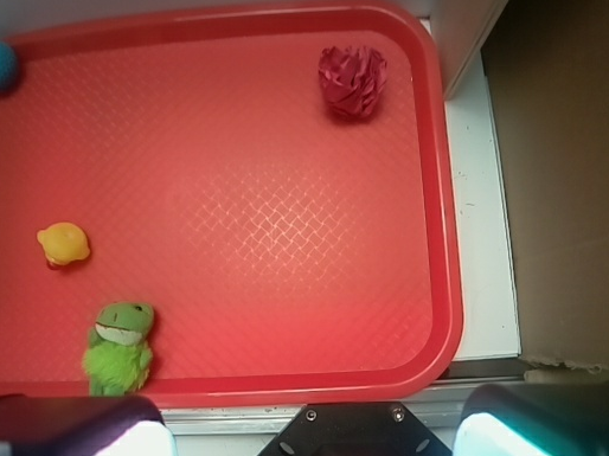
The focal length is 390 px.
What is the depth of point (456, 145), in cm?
33.2
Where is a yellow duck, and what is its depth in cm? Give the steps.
Pixel: (64, 244)
Edges: (43, 250), (87, 236)
Size in pixels = √((87 − 43)² + (250 − 236)²) = 46 px
Physical size ≈ 3.5 cm
Depth = focal length × physical size ÷ size in pixels = 390 × 3.5 ÷ 46 = 29.7 cm
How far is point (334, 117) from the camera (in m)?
0.33
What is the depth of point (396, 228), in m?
0.32
